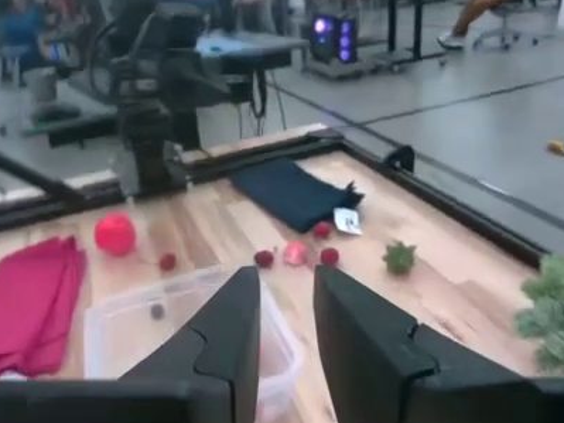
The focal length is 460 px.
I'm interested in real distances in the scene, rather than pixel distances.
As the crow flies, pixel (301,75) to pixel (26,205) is 4575mm.
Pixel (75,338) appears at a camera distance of 492mm.
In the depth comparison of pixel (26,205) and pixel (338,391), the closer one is pixel (338,391).
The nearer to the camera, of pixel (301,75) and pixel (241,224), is pixel (241,224).
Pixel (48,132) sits 1032mm from the camera.
